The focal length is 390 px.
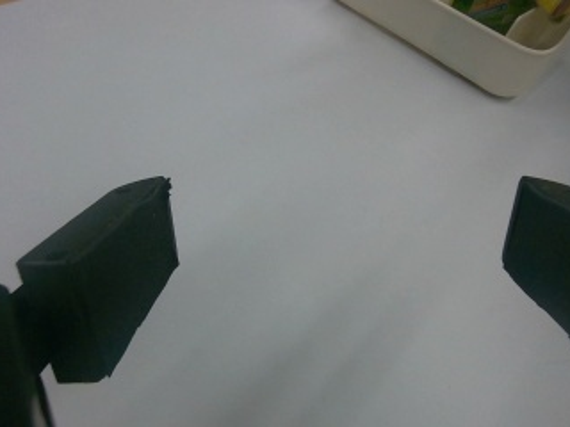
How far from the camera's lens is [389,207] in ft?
0.789

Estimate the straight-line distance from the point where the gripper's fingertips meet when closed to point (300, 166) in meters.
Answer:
0.150

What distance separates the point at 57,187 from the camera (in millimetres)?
231

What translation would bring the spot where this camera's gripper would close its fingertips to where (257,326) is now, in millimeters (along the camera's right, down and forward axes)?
(-26, 60, 85)

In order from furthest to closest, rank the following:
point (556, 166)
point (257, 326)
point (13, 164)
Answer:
point (556, 166) → point (13, 164) → point (257, 326)

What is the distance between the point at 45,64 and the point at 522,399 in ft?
1.210

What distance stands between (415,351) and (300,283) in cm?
6.8

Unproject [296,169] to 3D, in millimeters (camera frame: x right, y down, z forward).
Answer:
(8, -28, 253)

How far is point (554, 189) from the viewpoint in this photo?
7.9cm

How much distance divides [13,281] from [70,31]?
21.9 centimetres

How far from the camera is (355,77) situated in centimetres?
31.6

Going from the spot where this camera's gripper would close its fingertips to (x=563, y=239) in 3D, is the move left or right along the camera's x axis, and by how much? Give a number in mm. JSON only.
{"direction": "right", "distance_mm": 42}

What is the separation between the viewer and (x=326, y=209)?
236 mm

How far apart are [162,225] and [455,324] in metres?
0.171

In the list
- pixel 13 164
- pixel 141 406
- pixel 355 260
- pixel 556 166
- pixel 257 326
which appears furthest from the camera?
pixel 556 166

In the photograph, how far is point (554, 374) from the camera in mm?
186

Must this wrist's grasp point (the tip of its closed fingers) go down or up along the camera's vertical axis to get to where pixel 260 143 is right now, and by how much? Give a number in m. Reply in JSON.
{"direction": "up", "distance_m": 0.043}

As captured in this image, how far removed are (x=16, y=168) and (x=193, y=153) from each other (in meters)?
0.100

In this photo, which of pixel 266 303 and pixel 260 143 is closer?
pixel 266 303

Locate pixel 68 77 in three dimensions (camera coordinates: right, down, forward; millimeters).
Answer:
(-153, -97, 286)

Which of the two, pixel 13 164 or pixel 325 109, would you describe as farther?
pixel 325 109

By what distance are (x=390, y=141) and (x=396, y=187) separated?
43mm

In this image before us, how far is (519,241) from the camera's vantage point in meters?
0.084

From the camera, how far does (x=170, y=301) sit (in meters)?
0.196

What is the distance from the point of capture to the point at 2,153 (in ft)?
0.794

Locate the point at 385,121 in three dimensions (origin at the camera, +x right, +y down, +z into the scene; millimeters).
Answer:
(76, -70, 288)

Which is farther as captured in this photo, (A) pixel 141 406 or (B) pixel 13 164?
(B) pixel 13 164
